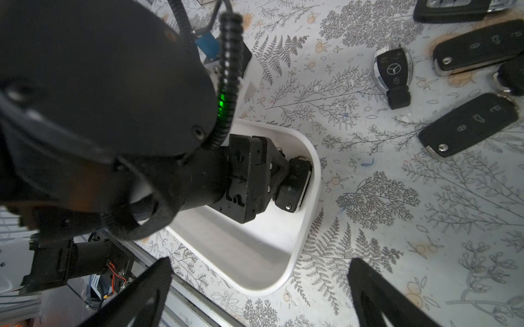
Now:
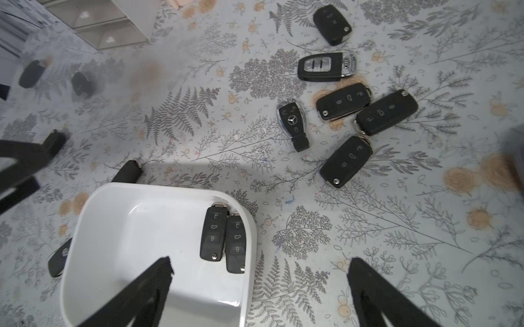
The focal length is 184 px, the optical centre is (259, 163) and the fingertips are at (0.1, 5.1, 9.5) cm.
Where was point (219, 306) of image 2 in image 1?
[269, 246]
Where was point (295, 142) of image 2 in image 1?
[391, 97]
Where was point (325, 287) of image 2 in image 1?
[392, 266]
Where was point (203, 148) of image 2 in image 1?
[279, 97]
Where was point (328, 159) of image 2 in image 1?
[434, 122]
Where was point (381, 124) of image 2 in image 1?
out of view
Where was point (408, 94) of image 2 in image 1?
out of view
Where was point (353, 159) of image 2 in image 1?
[479, 123]
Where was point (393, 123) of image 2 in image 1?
out of view
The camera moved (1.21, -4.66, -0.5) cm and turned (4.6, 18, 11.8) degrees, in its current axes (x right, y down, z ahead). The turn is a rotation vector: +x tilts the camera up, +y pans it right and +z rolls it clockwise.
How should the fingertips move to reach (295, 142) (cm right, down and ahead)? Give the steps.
Same point in image 1: (391, 97)
Lens distortion: small
Corrected for the turn = (391, 97) rotated by (-4.6, -18, -11.8) degrees = (304, 105)
Shift in y = 105 - 142 = -37 px
Pixels from centre = 105 - 163 = -58 px
Depth = (focal length * move down - pixels from centre * move ahead) / shift = (184 * (-4.66) - (-58) * (-0.5)) / (-37) = (-857.44 - 29) / (-37) = -886.44 / (-37) = 24.0 cm
Right of the camera ≈ 4.7 cm
Down from the camera ≈ -2.5 cm
From the fingertips = (right, down, depth) - fingertips = (4.7, -2.5, 24.0) - (0.1, 5.1, 9.5) = (4.6, -7.6, 14.5) cm
Between the fingers? no
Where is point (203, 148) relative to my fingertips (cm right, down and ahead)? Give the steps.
Same point in image 1: (279, 97)
Lens distortion: small, but non-square pixels can throw off triangulation
Depth by eye ≈ 29.8 cm
Right of the camera = (x - centre x) * depth / focal length = (203 - 259) * 29.8 / 184 = -9.1 cm
Down from the camera = (y - centre y) * depth / focal length = (148 - 163) * 29.8 / 184 = -2.4 cm
From the fingertips = (right, down, depth) - fingertips = (-9.1, -2.4, 29.8) - (0.1, 5.1, 9.5) = (-9.2, -7.5, 20.3) cm
Between the fingers? no
